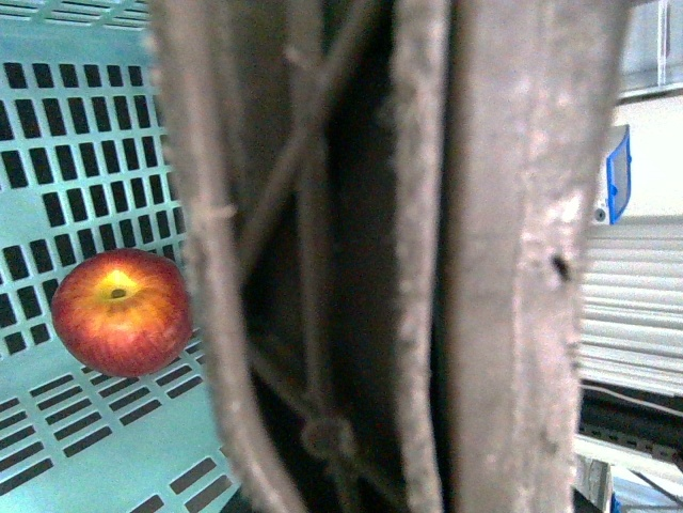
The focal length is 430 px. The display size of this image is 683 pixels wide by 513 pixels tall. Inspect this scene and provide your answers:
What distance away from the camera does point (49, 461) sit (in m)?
0.210

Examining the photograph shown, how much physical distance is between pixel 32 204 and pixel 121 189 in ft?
0.162

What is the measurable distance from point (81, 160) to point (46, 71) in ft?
0.160

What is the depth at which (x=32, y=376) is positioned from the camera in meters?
0.247

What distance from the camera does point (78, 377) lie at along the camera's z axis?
0.838 feet

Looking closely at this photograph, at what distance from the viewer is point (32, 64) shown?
0.221 meters

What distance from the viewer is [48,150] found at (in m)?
0.235

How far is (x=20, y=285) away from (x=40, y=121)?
0.300ft

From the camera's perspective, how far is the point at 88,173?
253 millimetres

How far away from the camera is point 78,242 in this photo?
0.837 feet

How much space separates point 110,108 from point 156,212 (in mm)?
69

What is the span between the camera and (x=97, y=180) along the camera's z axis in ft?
0.846

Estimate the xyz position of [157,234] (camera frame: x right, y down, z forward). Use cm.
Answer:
(-12.6, -1.9, 29.2)

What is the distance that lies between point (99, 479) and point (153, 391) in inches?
2.16

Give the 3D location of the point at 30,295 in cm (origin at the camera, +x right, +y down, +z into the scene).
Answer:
(-17.7, 1.9, 24.1)

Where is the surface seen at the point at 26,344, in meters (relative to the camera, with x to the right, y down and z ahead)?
(-0.181, 0.047, 0.242)

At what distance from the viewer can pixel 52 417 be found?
9.12 inches

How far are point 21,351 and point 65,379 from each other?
2.9 cm
